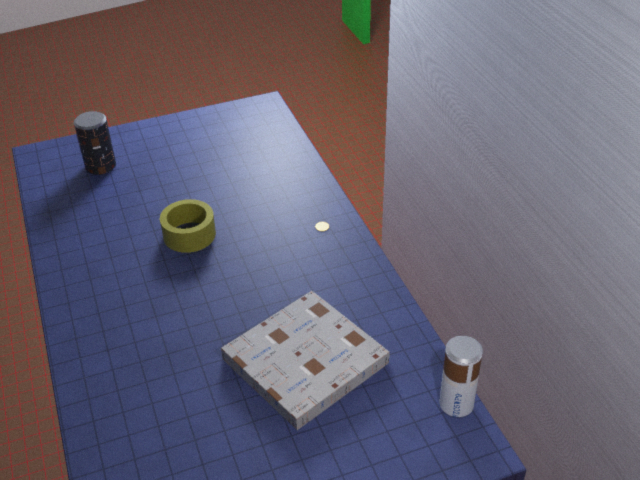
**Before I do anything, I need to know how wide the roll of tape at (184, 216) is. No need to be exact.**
0.1 m

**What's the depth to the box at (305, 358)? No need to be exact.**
1.3 m

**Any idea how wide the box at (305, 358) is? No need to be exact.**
0.2 m

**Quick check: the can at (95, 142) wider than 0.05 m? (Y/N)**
Y

